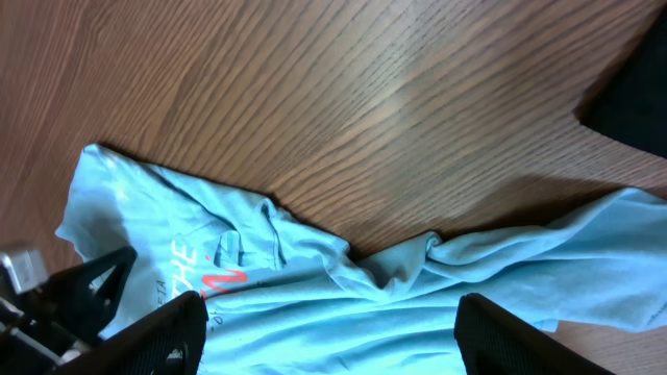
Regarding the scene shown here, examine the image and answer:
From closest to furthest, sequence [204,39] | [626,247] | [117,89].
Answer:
[626,247] < [204,39] < [117,89]

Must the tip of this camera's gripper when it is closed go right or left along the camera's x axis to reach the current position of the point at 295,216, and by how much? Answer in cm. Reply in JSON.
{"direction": "left", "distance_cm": 3.2}

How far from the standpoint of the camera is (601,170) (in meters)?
0.22

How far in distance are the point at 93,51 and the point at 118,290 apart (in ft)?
0.85

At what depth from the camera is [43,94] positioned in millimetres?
358

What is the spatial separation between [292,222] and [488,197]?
0.17 meters

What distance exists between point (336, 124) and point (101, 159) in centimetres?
27.0

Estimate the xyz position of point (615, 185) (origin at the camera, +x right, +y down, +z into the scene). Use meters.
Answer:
(0.186, 0.000, 0.218)

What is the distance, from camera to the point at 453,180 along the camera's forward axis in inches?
9.92

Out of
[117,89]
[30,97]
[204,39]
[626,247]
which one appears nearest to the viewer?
[626,247]

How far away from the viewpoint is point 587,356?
0.914 feet

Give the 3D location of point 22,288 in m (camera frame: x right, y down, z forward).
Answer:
(-0.280, 0.092, 0.304)

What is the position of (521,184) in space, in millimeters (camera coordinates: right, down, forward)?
(135, -1, 237)

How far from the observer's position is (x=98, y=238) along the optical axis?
1.424 ft

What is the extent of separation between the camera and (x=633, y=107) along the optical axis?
193 millimetres

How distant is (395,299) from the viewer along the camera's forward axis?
1.004 ft

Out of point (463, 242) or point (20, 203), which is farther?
point (20, 203)

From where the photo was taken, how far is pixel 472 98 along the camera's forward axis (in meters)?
0.23

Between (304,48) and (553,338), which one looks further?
(553,338)

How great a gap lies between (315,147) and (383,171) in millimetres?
59

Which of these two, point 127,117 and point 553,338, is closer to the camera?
point 553,338

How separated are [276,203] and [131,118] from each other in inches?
6.63

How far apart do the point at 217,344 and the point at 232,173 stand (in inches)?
10.30

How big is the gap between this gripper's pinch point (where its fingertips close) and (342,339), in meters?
0.29

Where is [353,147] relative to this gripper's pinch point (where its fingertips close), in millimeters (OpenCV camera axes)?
(18, -65, 172)

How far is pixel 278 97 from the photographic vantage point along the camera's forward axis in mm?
270

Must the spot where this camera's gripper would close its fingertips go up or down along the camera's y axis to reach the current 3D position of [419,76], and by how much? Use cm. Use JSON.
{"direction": "up", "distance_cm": 11.0}
